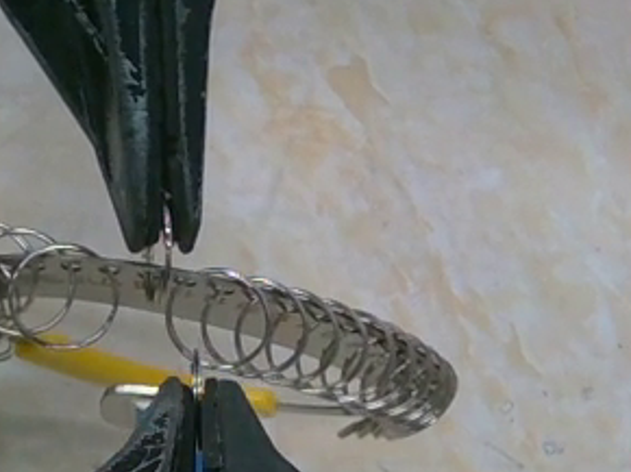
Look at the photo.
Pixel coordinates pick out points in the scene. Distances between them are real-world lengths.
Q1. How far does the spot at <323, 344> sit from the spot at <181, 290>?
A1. about 0.04 metres

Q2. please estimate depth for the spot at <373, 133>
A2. about 0.41 metres

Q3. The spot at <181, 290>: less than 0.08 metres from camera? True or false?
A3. false

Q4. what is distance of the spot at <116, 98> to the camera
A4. about 0.15 metres

